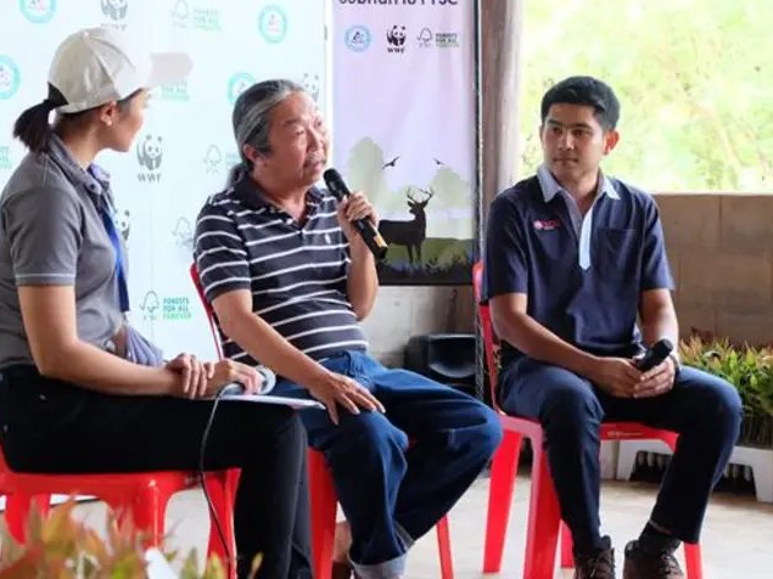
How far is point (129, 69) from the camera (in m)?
3.725
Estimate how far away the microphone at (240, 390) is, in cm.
375.0
